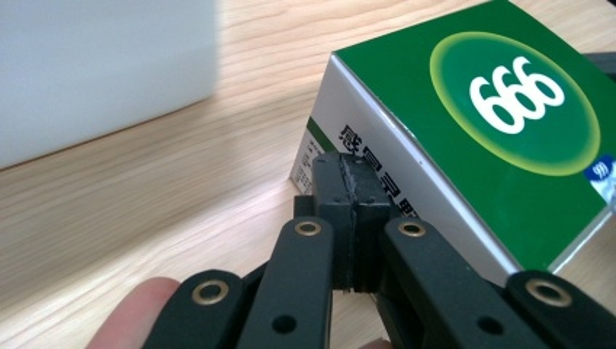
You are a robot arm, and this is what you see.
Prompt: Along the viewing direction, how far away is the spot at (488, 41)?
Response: 11.0 cm

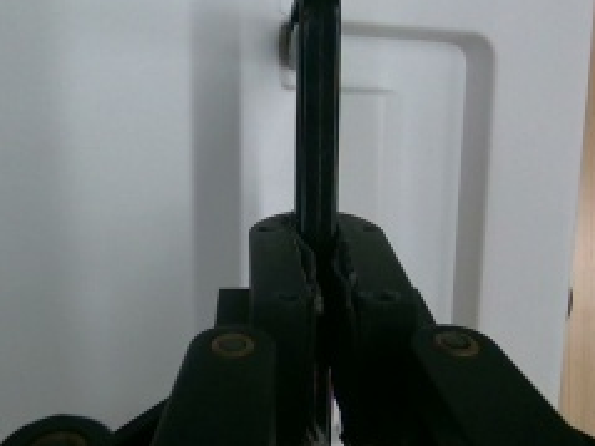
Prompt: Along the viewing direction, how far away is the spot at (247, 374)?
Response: 6.6 cm

